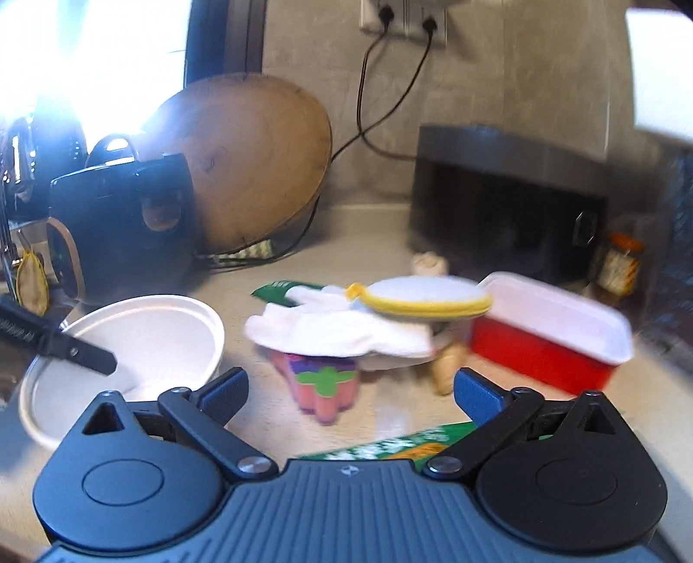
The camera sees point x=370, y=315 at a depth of 24.0 centimeters.
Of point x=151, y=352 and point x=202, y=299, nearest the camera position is point x=151, y=352.
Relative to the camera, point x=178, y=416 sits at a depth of 7.0 centimeters.
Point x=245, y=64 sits 50.9 centimeters from the camera.
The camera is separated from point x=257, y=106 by 45.3 centimeters.
